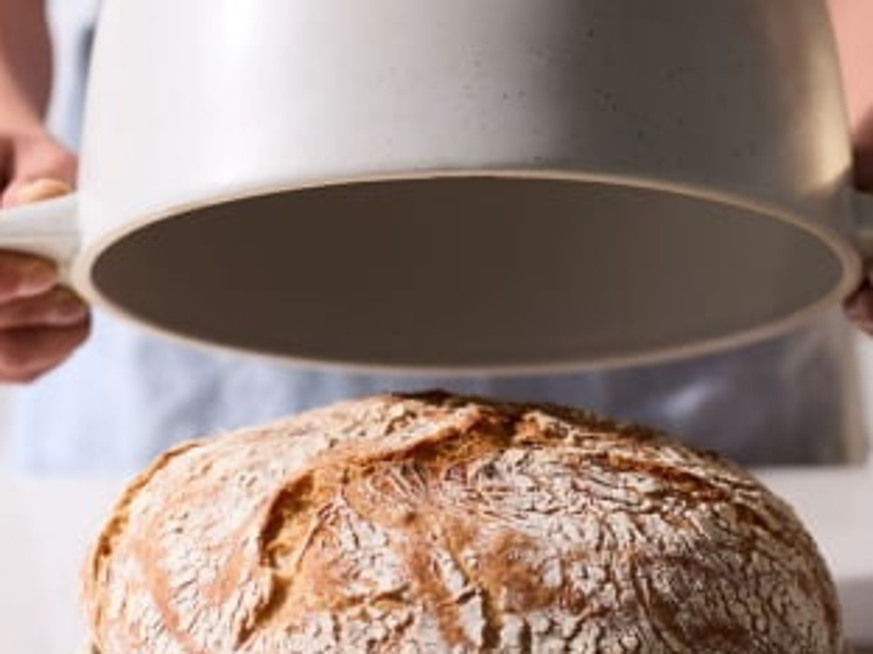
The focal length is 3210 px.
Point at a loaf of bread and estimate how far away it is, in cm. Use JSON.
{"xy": [457, 585], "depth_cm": 91.0}
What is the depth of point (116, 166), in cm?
92.8
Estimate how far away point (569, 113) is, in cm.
87.8
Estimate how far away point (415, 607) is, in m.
0.906
